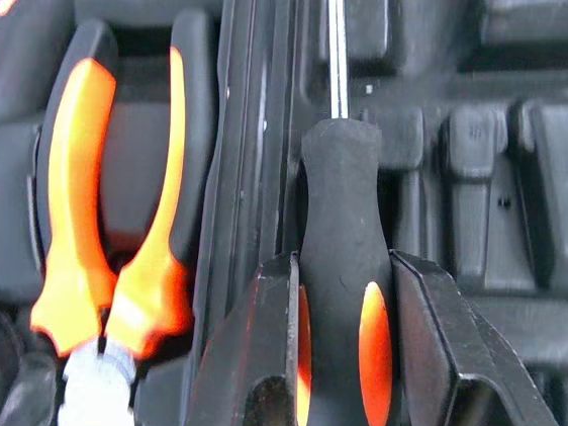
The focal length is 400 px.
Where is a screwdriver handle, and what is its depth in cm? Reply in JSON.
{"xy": [151, 306], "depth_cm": 10.2}
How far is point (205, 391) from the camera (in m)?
0.060
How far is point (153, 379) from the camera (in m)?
0.100
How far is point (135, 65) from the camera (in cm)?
12.9
